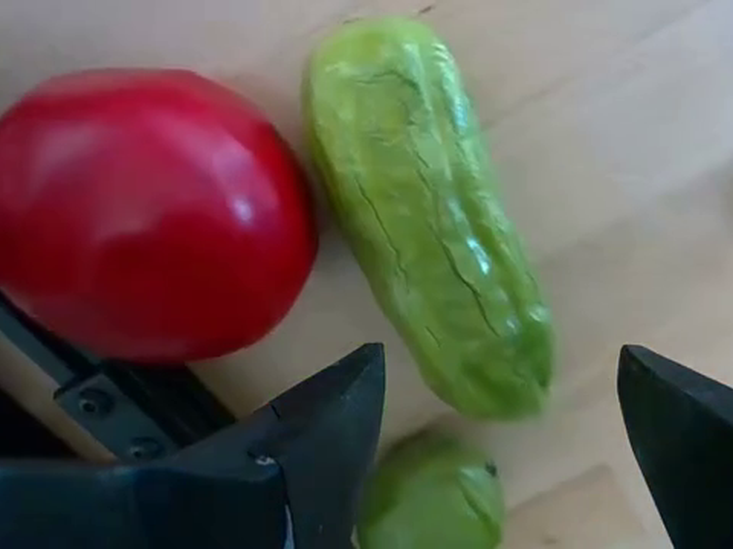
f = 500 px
<question>Please say which is farther from the gripper's fingertips: the green cucumber or the red tomato at (141,214).</question>
<answer>red tomato</answer>
<question>If you start at the lime and move toward the red tomato at (141,214) in the picture, do you go down or up?</question>
<answer>up</answer>
<question>Is the gripper located left or right of the lime in the camera view?</question>
<answer>right</answer>
<question>Is the red tomato at (141,214) closer to the camera or farther from it than the lime?</question>
<answer>closer</answer>
